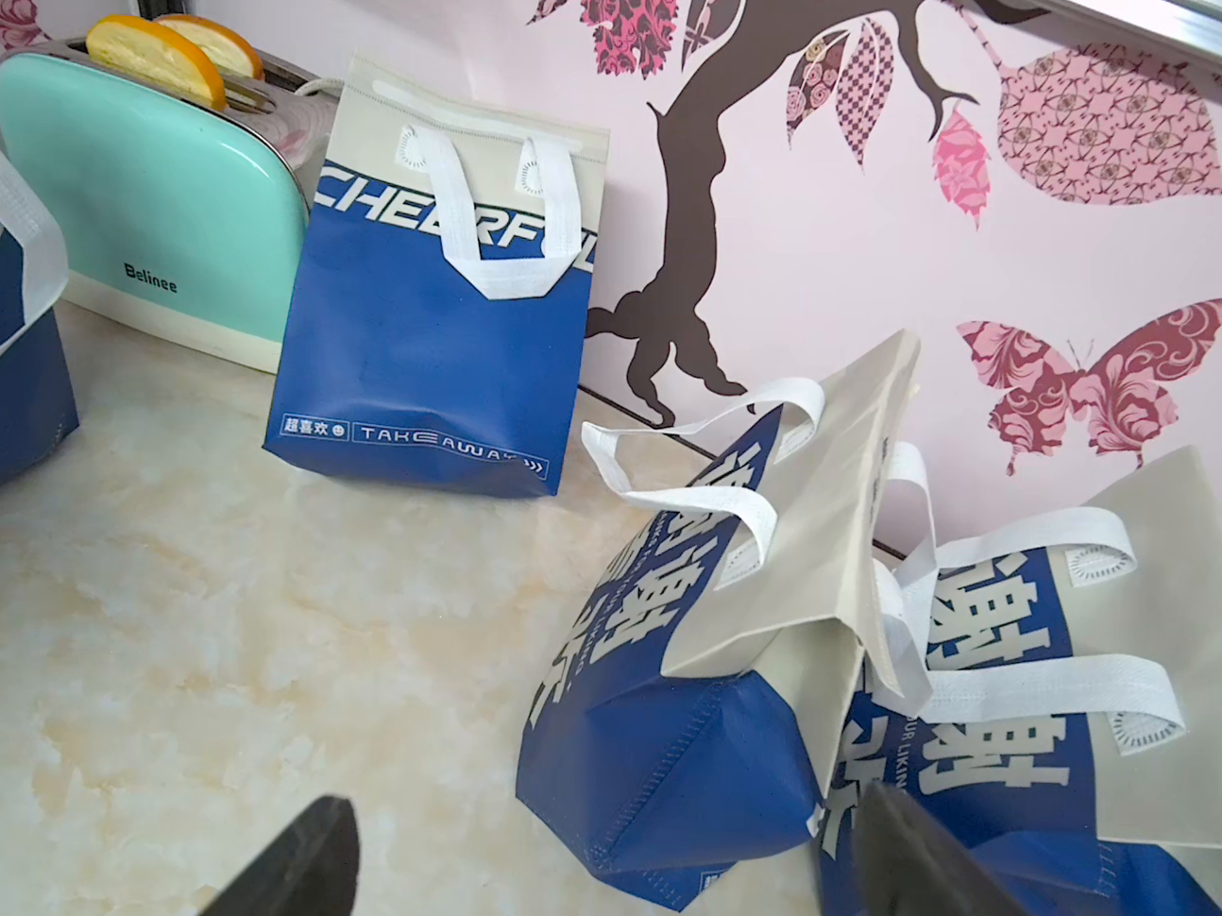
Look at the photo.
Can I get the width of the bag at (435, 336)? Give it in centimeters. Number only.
19.1

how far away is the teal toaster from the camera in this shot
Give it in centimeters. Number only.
47.1

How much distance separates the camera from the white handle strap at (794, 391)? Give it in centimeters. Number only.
31.6

